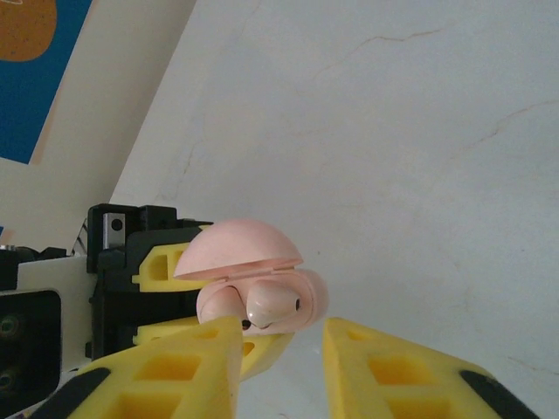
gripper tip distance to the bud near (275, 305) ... 1.0cm
